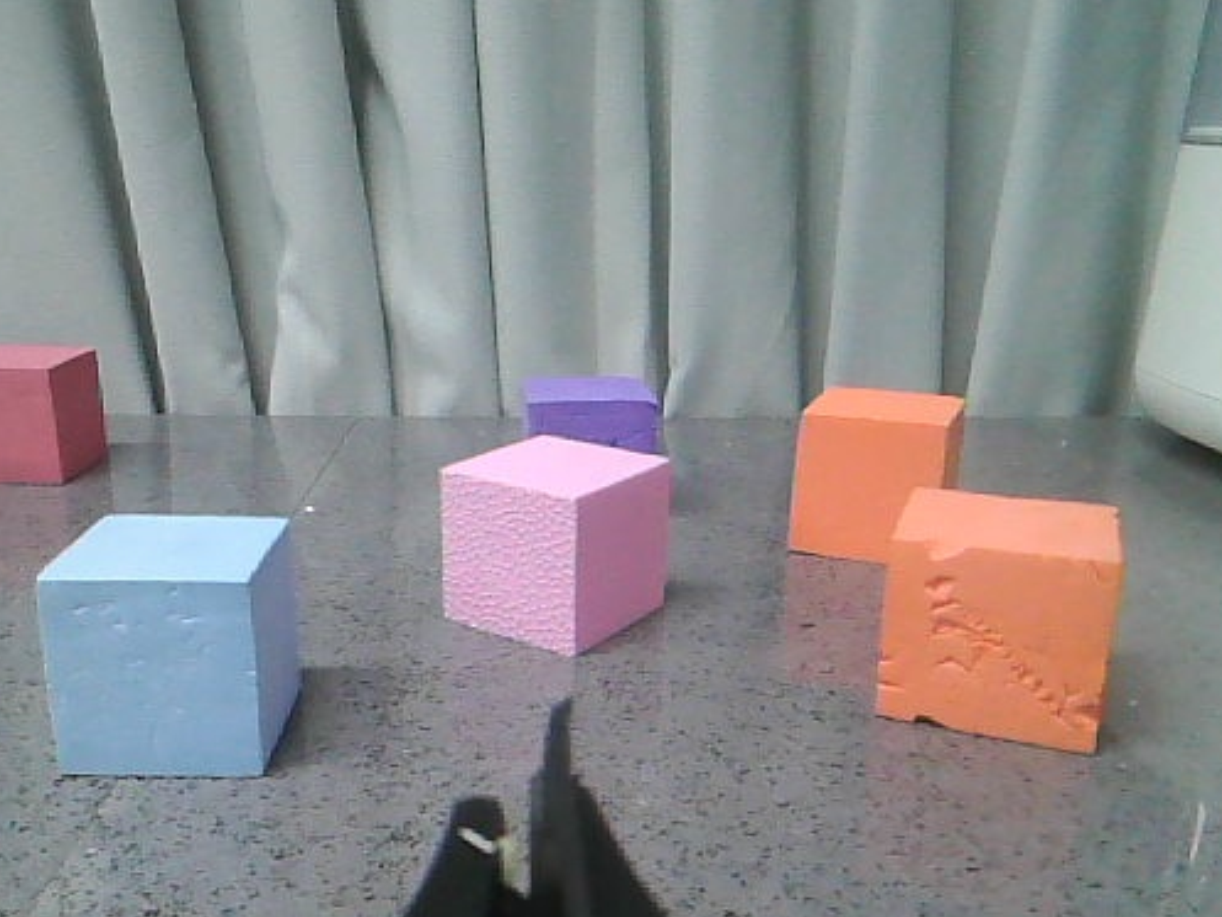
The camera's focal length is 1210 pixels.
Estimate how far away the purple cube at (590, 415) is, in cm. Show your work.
Real span ≈ 6.0 cm
Endpoints: (524, 415), (657, 415)
Span in pixels = 657 − 524 = 133 px
Distance = focal length × real span ÷ span in pixels = 1210 × 6.0 ÷ 133 = 54.6 cm
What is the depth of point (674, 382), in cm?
75.7
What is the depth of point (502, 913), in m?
0.092
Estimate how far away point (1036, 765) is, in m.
0.351
